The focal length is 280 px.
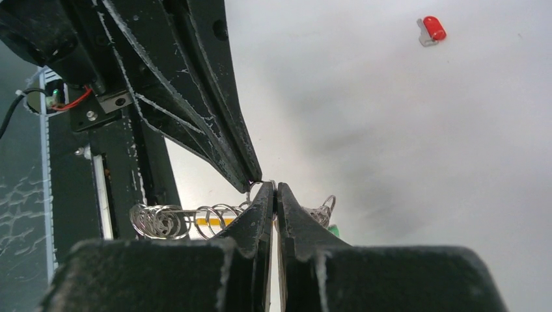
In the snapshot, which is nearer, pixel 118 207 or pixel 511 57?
pixel 118 207

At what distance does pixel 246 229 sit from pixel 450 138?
1.144 feet

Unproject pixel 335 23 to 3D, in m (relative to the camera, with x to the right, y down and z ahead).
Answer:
(0.089, -0.206, 0.433)

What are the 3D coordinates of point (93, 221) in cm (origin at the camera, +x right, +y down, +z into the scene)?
(-22.8, 8.0, 34.2)

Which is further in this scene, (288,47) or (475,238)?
(288,47)

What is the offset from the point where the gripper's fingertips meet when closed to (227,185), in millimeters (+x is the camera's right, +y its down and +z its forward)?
(-62, 19, 200)

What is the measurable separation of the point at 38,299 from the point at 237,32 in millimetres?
434

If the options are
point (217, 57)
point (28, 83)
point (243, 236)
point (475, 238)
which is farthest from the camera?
point (28, 83)

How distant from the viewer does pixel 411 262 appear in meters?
0.032

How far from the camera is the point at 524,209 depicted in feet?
1.014

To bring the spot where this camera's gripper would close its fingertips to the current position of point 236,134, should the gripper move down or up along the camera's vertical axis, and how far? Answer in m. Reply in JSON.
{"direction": "up", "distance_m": 0.028}

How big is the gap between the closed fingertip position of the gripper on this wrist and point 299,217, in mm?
53

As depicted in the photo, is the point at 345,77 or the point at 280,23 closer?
the point at 345,77

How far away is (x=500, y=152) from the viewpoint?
1.100 feet

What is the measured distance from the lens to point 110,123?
0.396 metres

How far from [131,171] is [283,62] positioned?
261mm

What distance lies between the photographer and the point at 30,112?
0.413 meters

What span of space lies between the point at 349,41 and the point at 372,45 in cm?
3.3

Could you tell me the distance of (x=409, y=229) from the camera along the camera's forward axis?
311 millimetres

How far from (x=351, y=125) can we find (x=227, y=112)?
0.844ft

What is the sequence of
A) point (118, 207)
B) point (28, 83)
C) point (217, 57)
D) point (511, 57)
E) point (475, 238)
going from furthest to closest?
1. point (28, 83)
2. point (511, 57)
3. point (118, 207)
4. point (475, 238)
5. point (217, 57)

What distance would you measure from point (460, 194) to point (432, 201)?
0.034m

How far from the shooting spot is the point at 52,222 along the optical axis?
0.346 metres

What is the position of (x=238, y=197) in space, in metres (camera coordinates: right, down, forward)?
(-0.049, 0.050, 0.342)

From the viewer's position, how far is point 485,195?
31.8 cm

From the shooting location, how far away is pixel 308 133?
367 mm

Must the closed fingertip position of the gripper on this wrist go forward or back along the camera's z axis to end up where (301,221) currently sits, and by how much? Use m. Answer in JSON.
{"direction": "back", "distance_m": 0.055}
